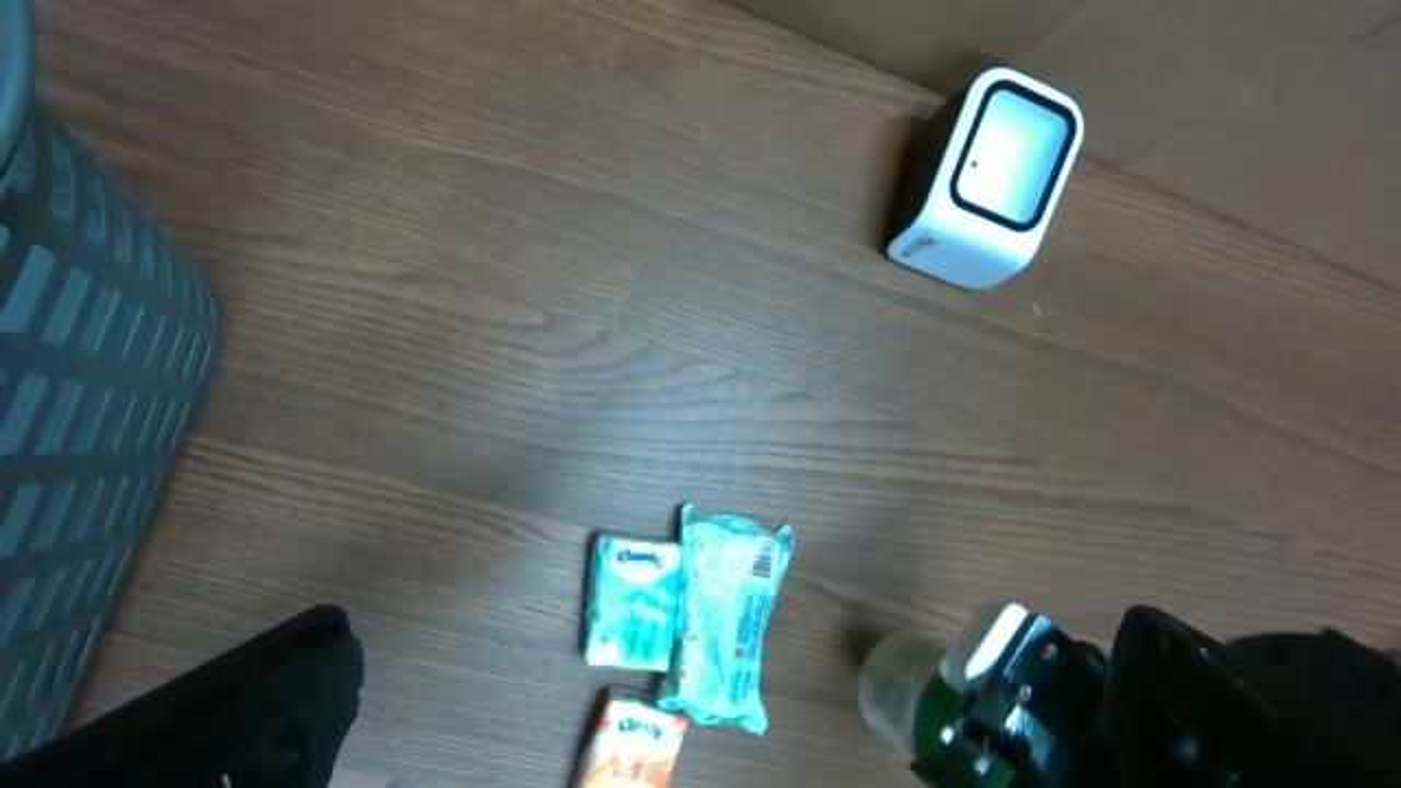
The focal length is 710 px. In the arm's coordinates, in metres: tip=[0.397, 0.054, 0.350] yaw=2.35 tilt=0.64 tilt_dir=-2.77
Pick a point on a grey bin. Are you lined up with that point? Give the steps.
Grey bin: at (110, 314)
Going straight down, the gripper lands at: (535, 516)
Offset right in the picture ≈ -0.167 m
Offset up in the picture ≈ 0.082 m
Picture right, in the arm's axes = (cos(yaw), sin(yaw)) = (cos(2.35), sin(2.35)) = (-0.703, 0.711)
Picture up, in the arm's axes = (-sin(yaw), cos(yaw)) = (-0.711, -0.703)
Move = offset right · picture right + offset up · picture up = -0.167 · (-0.703, 0.711) + 0.082 · (-0.711, -0.703) = (0.059, -0.176) m
Target = tip + move = (0.397, 0.054) + (0.059, -0.176) = (0.456, -0.122) m
Length of the move = √(0.059² + (-0.176)²) = 0.186 m
Lined up (within 0.02 m)? 0.186 ≥ 0.02, so no
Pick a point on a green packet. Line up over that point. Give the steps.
Green packet: at (736, 554)
Going straight down, the gripper lands at: (535, 516)
Offset right in the picture ≈ 0.122 m
Offset up in the picture ≈ -0.021 m
Picture right, in the arm's axes = (cos(yaw), sin(yaw)) = (cos(2.35), sin(2.35)) = (-0.703, 0.711)
Picture up, in the arm's axes = (-sin(yaw), cos(yaw)) = (-0.711, -0.703)
Move = offset right · picture right + offset up · picture up = 0.122 · (-0.703, 0.711) + (-0.021) · (-0.711, -0.703) = (-0.071, 0.102) m
Target = tip + move = (0.397, 0.054) + (-0.071, 0.102) = (0.326, 0.156) m
Length of the move = √((-0.071)² + 0.102²) = 0.124 m
Lined up before the move (within 0.02 m)? 0.124 ≥ 0.02, so no
